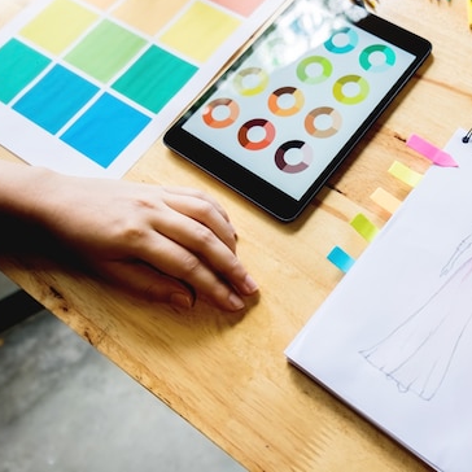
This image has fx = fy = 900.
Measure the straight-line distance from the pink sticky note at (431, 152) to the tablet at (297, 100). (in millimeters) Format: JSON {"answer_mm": 107}
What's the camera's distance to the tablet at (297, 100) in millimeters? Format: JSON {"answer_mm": 667}
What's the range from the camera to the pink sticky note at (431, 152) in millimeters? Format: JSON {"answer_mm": 648}
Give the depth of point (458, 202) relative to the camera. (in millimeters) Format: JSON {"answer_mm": 623}
